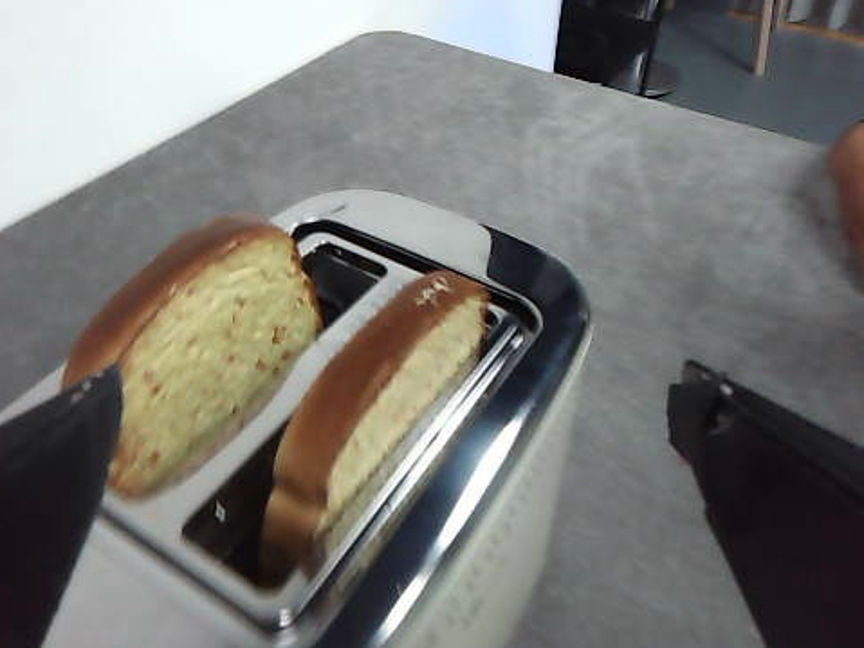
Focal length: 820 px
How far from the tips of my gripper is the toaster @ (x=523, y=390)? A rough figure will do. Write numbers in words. Seven inches
